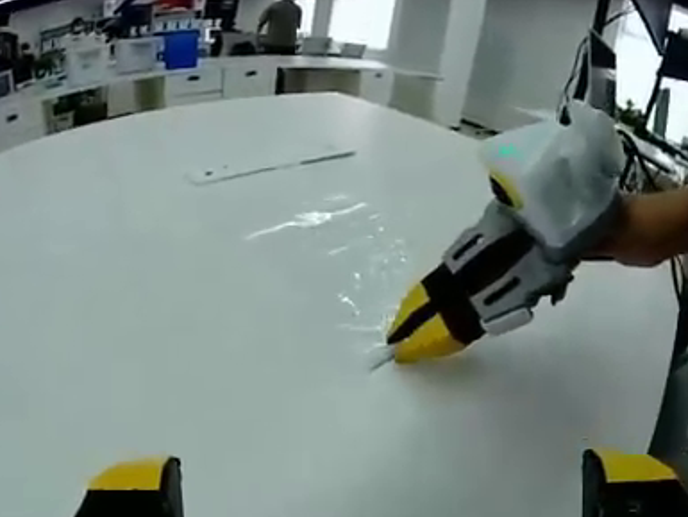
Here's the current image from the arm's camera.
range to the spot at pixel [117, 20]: 400.5 cm
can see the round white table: yes
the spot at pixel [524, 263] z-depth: 22.2 cm
